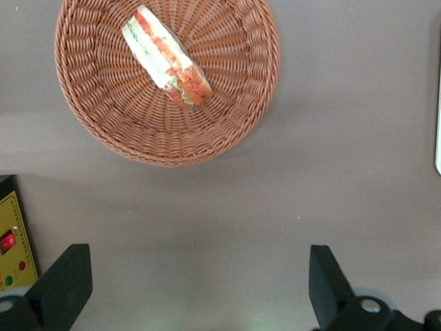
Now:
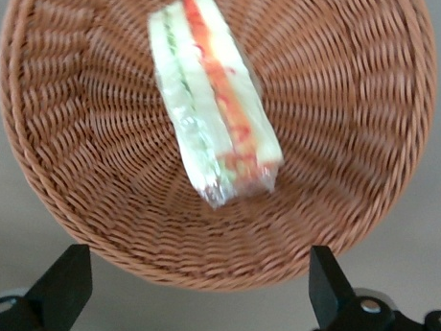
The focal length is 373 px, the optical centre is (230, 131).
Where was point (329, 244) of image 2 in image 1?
[254, 111]
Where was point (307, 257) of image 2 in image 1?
[245, 124]
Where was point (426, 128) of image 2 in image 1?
[274, 33]
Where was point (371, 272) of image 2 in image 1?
[298, 130]
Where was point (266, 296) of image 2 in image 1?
[244, 166]
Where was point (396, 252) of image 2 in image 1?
[306, 112]
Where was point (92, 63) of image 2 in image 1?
[102, 65]
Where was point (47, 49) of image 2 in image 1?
[78, 64]
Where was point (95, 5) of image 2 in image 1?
[93, 34]
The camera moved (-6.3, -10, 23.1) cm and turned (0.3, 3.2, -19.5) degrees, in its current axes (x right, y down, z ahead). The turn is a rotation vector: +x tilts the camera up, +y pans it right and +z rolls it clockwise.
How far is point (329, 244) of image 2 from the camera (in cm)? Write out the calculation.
Same point in image 1: (254, 111)
Lens distortion: small
With the camera's turn undone = (254, 111) rotated by (-0.3, -3.2, 19.5) degrees = (238, 119)
Disparity in y = 119 - 244 = -125 px
Pixels from centre = 119 - 131 = -12 px
Depth = (focal length * move down - pixels from centre * move ahead) / disparity = (373 * (-10) - (-12) * 23.1) / (-125) = (-3730 - (-277.2)) / (-125) = -3452.8 / (-125) = 27.6 cm
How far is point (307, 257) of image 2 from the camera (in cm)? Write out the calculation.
Same point in image 1: (245, 124)
Lens distortion: small
With the camera's turn undone = (245, 124) rotated by (-0.3, -3.2, 19.5) degrees = (226, 128)
Disparity in y = 128 - 257 = -129 px
Pixels from centre = 128 - 131 = -3 px
Depth = (focal length * move down - pixels from centre * move ahead) / disparity = (373 * (-10) - (-3) * 23.1) / (-129) = (-3730 - (-69.3)) / (-129) = -3660.7 / (-129) = 28.4 cm
